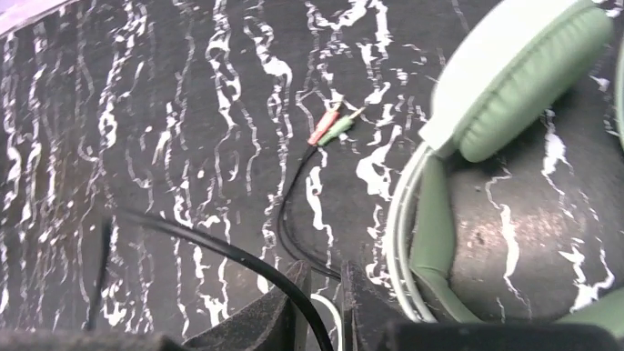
(1) left or right of the gripper, the sage-green headphones?
a. right
b. left
Solution: a
(2) what's the side-to-side gap from the fingers to the green plug
Solution: 0.9 centimeters right
(3) What distance separates the sage-green headphones from the camera?
a. 78.5 centimeters
b. 29.3 centimeters
c. 17.9 centimeters
d. 48.0 centimeters
Solution: c
(4) Tool tip moves 40 centimeters along its heading. Still short of the green plug afterwards?
a. Yes
b. No
Solution: b
